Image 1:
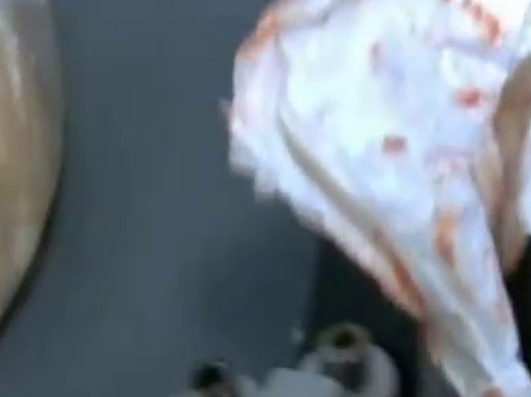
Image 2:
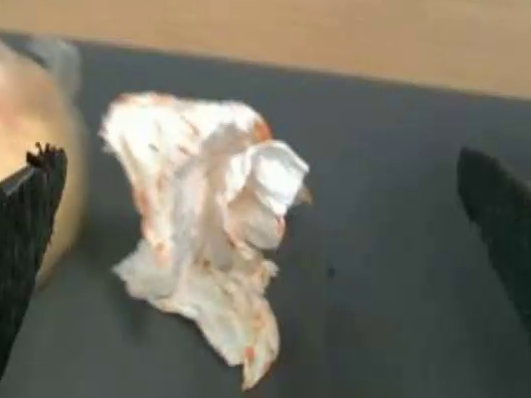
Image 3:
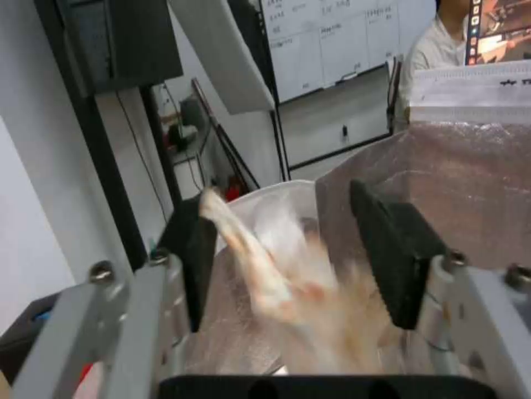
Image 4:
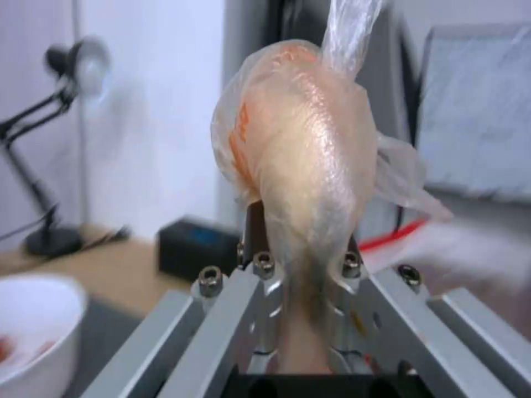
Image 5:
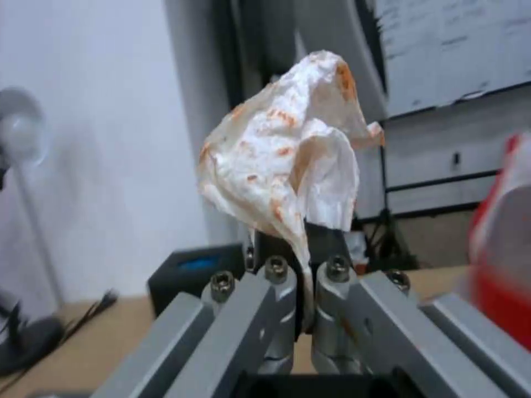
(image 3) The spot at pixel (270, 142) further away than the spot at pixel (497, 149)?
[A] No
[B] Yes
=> [B]
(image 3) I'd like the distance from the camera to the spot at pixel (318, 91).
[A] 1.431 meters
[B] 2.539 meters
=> [B]
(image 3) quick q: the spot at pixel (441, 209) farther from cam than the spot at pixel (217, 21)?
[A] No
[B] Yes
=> [A]
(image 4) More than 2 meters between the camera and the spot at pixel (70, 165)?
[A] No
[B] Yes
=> [A]
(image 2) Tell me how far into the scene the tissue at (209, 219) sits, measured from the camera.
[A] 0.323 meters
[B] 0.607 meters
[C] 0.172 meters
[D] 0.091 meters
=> [C]
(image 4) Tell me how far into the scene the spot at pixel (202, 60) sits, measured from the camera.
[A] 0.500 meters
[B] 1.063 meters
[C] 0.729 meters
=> [C]
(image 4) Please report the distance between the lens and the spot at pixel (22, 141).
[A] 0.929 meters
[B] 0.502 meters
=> [A]
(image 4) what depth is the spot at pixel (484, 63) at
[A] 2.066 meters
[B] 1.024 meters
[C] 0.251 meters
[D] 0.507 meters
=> [A]
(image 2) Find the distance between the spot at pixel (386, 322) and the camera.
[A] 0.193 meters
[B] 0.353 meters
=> [A]
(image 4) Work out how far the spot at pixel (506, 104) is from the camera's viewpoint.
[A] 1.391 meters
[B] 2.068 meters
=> [B]
